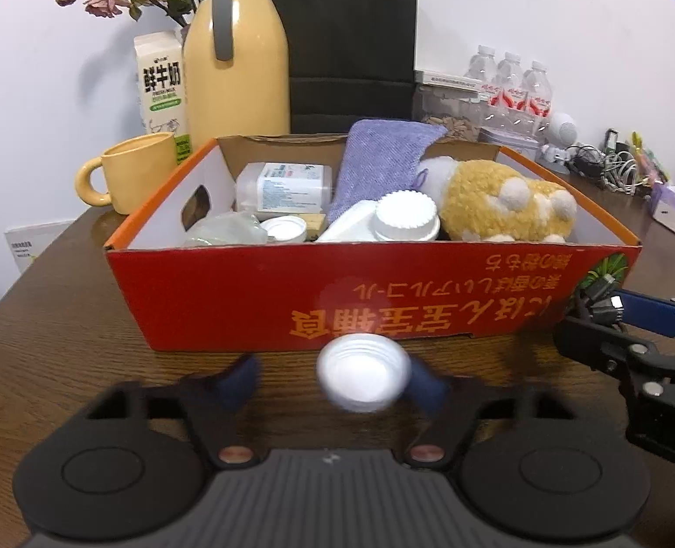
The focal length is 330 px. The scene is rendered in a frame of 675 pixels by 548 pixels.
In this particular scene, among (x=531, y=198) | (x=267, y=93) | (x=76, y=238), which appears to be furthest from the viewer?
(x=267, y=93)

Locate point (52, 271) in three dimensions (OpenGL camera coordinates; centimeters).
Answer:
(-28.2, 0.4, -23.1)

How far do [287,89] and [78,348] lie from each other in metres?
0.373

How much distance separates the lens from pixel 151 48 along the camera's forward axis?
0.341 metres

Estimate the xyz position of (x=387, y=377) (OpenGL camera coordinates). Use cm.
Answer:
(2.3, -4.7, -14.2)

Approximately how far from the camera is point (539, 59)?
0.480 meters

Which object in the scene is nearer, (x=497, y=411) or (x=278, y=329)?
(x=497, y=411)

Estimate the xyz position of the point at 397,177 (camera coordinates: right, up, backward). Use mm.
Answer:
(44, 71, -231)

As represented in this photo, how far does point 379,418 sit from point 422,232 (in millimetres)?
104

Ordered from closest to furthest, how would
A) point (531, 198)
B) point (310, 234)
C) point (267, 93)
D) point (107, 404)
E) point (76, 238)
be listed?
point (107, 404) < point (531, 198) < point (310, 234) < point (76, 238) < point (267, 93)

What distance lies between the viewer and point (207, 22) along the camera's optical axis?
0.272 metres

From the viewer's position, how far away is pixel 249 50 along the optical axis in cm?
29.8

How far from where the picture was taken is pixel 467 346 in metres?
0.178

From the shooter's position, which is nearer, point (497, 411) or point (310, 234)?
point (497, 411)

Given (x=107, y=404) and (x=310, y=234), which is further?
(x=310, y=234)

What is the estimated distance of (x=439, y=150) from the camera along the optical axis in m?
0.330

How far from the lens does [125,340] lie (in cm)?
17.3

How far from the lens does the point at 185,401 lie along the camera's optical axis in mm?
79

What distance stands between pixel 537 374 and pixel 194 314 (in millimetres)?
192

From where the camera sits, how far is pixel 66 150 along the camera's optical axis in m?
0.557

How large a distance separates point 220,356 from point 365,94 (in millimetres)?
447

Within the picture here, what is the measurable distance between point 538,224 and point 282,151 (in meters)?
0.253

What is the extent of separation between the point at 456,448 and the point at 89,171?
437mm
